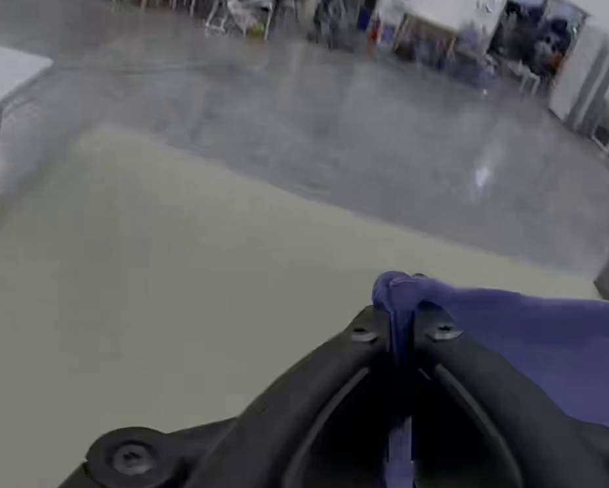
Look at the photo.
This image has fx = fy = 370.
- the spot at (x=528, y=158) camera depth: 3.5m.
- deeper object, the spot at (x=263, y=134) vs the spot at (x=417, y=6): The spot at (x=417, y=6).
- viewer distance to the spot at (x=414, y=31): 5.2m.
